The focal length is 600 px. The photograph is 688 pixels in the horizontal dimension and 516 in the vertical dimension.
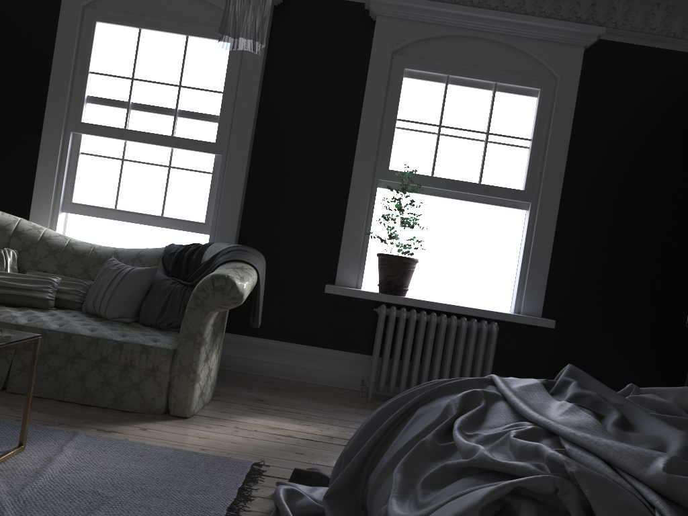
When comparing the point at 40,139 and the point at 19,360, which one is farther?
the point at 40,139

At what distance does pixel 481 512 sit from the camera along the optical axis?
1.45 meters

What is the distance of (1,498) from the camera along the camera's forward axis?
232cm

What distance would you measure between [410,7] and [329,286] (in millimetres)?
2519

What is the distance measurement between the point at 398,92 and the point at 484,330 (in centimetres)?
220

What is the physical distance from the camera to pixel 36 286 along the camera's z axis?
430 cm

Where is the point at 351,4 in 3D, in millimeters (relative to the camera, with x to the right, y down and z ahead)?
(70, -2395, 5373)

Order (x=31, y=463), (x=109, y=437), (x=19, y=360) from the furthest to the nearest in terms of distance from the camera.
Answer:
(x=19, y=360), (x=109, y=437), (x=31, y=463)

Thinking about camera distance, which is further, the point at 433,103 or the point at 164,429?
the point at 433,103

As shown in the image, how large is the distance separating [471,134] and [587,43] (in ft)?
4.10

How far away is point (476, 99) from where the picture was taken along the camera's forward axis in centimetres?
529

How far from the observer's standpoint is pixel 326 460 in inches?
133

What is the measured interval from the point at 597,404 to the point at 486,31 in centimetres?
393

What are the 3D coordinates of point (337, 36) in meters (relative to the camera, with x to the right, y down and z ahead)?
(-0.06, -2.11, 5.38)

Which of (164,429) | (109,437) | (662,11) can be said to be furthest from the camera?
(662,11)

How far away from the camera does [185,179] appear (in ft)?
17.6

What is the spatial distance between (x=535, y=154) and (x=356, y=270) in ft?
6.19

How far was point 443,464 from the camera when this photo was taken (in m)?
1.79

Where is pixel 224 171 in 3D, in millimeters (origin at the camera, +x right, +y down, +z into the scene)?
(-1069, -876, 5311)

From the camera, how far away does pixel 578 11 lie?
5.29 meters

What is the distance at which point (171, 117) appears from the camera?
532cm

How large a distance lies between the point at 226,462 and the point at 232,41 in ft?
6.74
